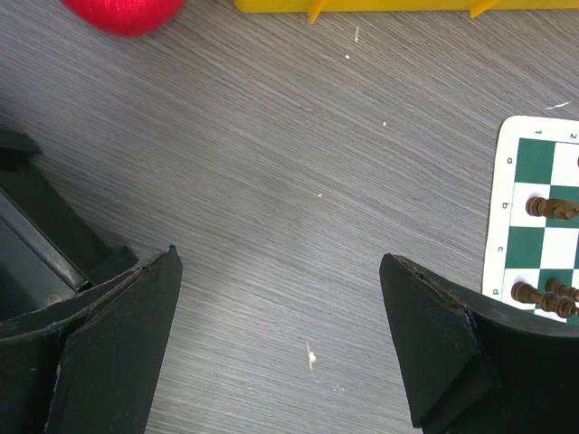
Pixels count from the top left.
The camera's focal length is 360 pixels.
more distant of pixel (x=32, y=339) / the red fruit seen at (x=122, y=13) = the red fruit seen at (x=122, y=13)
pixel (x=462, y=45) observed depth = 27.2 cm
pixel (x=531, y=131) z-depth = 29.2 cm
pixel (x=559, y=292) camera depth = 30.1 cm
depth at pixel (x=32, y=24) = 21.3 cm
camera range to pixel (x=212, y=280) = 25.3 cm
